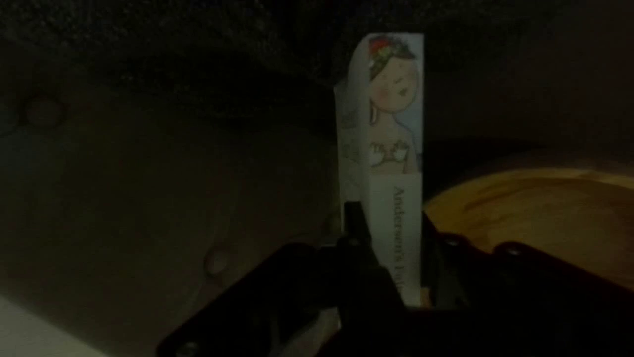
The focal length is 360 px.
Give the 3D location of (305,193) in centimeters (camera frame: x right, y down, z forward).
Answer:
(-1.3, 1.2, 35.1)

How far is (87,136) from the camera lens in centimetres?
24.8

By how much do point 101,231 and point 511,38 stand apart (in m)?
0.328

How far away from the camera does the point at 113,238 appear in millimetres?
261

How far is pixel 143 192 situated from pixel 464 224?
12.98 inches

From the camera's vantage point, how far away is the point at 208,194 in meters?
0.297

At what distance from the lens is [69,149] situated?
24.3cm

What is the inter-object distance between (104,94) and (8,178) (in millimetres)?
78

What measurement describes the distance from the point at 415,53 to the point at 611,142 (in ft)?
0.880

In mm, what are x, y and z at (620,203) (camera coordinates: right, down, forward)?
(278, 21, 336)

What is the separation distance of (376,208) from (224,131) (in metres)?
0.194

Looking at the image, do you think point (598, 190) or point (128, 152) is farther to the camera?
point (598, 190)

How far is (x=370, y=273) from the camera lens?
0.102 meters

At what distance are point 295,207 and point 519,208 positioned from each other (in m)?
0.243

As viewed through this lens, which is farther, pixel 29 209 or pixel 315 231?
pixel 315 231

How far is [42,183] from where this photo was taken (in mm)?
236

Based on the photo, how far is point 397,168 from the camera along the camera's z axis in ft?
0.470

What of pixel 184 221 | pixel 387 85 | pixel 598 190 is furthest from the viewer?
pixel 598 190

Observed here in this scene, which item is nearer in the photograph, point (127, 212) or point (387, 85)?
point (387, 85)

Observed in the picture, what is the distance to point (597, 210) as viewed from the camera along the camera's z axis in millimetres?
353

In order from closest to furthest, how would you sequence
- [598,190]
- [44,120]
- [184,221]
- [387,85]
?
[387,85]
[44,120]
[184,221]
[598,190]

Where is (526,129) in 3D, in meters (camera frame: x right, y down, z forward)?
(0.179, -0.044, 0.315)

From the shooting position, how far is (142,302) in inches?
10.83
